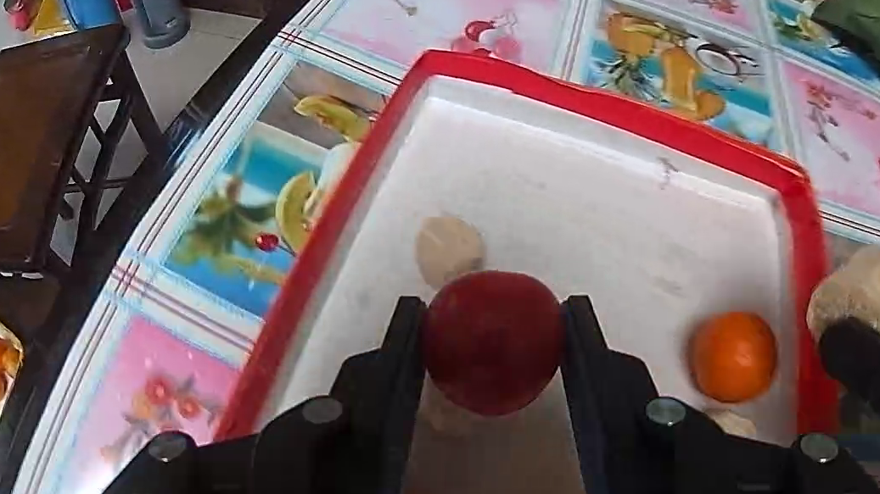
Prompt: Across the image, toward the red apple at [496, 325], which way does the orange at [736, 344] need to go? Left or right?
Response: Left

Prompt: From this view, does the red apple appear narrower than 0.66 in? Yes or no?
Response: No

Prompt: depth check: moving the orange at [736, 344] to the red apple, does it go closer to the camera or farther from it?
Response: Closer

